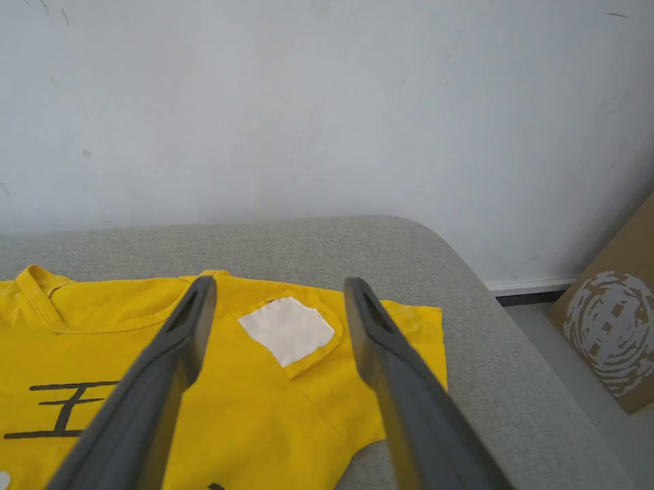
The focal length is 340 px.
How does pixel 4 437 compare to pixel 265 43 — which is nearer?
pixel 4 437

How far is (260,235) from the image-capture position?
0.372 meters

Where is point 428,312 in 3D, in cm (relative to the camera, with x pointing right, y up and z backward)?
(8.7, -5.9, -30.8)

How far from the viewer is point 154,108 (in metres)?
0.375

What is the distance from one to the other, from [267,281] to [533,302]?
77.2 cm

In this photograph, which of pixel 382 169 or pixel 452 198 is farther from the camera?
pixel 452 198

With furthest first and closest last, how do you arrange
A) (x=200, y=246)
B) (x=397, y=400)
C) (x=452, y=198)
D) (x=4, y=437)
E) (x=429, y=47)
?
(x=452, y=198) > (x=429, y=47) > (x=200, y=246) > (x=4, y=437) > (x=397, y=400)

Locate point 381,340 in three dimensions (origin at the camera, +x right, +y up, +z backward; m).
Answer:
(0.013, -0.024, -0.085)

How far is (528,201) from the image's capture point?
62.2 cm

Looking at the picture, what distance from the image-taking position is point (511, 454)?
0.235 m

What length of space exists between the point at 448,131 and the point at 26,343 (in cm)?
52.7

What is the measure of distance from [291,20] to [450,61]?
0.657 ft

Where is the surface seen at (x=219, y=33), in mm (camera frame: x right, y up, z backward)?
(-115, 227, -344)

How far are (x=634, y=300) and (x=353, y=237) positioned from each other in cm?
57.8

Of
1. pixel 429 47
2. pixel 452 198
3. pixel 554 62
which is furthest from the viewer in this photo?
pixel 452 198

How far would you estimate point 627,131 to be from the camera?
561 millimetres

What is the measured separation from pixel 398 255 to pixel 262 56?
0.271 meters

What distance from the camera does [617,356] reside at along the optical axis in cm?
67.9

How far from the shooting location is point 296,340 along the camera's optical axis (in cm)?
25.3

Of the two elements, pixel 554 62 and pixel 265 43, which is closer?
pixel 265 43

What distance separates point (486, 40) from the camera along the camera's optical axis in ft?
1.372

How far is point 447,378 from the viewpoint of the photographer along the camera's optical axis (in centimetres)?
26.8

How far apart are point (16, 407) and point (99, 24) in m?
0.357
